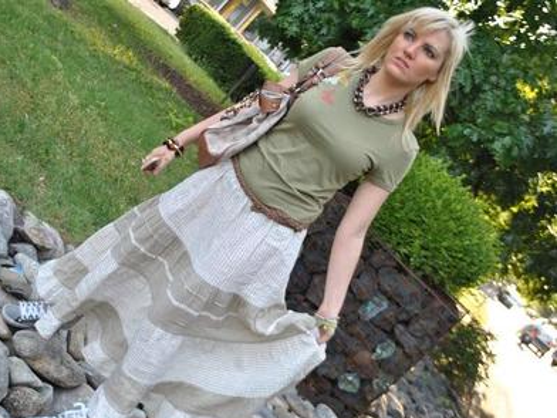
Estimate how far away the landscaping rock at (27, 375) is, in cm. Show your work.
Opposite edges: (10, 382), (43, 382)
True size ≈ 13.8 cm
Size in pixels = 43 - 10 = 33 px
Focal length ≈ 760 px
Distance = focal length * true size / size in pixels = 760 * 13.8 / 33 = 317.8 cm
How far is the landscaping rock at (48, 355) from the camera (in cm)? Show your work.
Opposite edges: (13, 334), (85, 381)
True size ≈ 38.1 cm
Size in pixels = sqrt((85 - 13)^2 + (381 - 334)^2) = 86 px
Distance = focal length * true size / size in pixels = 760 * 38.1 / 86 = 336.7 cm
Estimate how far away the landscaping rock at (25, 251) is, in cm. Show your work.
Opposite edges: (9, 245), (37, 255)
True size ≈ 16.7 cm
Size in pixels = sqrt((37 - 9)^2 + (255 - 245)^2) = 30 px
Distance = focal length * true size / size in pixels = 760 * 16.7 / 30 = 423.1 cm
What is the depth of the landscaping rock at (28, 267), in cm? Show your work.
Opposite edges: (13, 258), (37, 272)
True size ≈ 15.0 cm
Size in pixels = sqrt((37 - 13)^2 + (272 - 258)^2) = 28 px
Distance = focal length * true size / size in pixels = 760 * 15.0 / 28 = 407.1 cm
